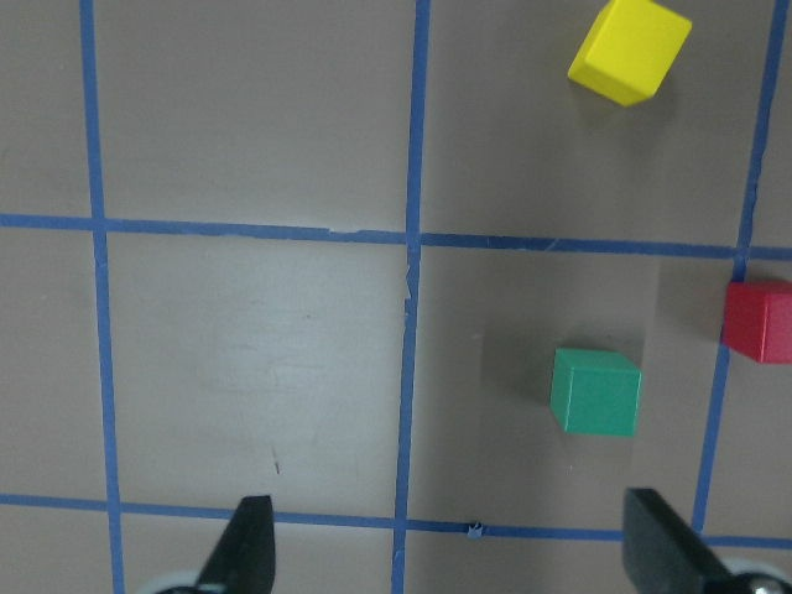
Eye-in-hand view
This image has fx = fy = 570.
Q1. Scanning the image left to right, which of the red block at (x=757, y=327) or the green block at (x=595, y=395) would the arm reach last?
A1. the red block

Q2. If a marble started at the red block at (x=757, y=327) and rolled straight toward the left edge of the photo, would it cross the photo's centre line?
A2. yes

Q3. Drag the green block at (x=595, y=395) horizontally toward the nearest side edge of the frame. Which of its sides is at the back, left or right?
A3. left

